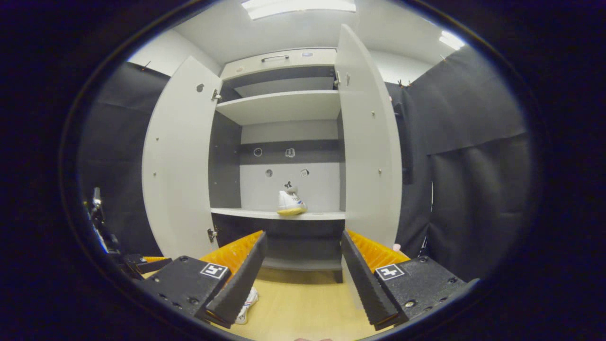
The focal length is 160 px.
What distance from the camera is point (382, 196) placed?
18.9 centimetres

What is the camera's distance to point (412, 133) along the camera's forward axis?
863 mm

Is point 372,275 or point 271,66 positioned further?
point 271,66

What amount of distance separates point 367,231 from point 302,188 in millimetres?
485

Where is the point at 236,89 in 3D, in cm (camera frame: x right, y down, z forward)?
(-32.5, -46.0, 57.1)

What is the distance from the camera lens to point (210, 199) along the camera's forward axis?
0.477 metres

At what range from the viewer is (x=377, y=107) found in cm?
18.2

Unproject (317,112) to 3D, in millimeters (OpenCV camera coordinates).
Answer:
(58, -303, 603)

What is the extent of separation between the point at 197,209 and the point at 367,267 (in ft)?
1.653

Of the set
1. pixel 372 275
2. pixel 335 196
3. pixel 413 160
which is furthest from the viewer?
pixel 413 160

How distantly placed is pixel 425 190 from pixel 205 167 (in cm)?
129.2

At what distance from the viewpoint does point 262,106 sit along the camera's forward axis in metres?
0.523

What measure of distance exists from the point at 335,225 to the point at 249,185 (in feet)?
1.564

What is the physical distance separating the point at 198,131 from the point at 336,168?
1.944 feet

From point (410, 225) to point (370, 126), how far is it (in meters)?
1.060

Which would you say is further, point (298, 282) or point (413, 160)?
point (413, 160)

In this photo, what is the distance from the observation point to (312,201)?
697 millimetres

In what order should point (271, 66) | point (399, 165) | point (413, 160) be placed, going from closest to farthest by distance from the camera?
1. point (399, 165)
2. point (271, 66)
3. point (413, 160)

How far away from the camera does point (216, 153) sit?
52.2cm

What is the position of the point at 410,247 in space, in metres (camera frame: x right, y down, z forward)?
(0.852, 0.665, 0.846)

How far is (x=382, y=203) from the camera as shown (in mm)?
188

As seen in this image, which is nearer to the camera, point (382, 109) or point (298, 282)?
point (382, 109)

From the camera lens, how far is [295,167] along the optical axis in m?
0.709
